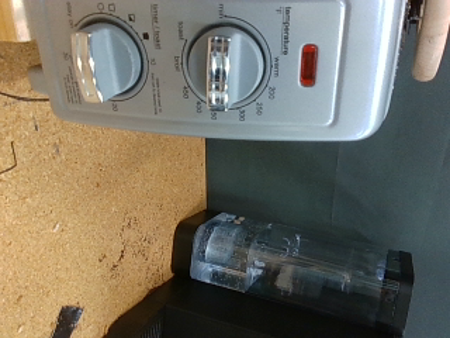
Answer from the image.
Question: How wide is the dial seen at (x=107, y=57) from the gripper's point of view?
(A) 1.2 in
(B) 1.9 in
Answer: A

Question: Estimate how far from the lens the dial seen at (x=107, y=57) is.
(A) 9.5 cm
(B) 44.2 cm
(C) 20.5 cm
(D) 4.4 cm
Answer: C

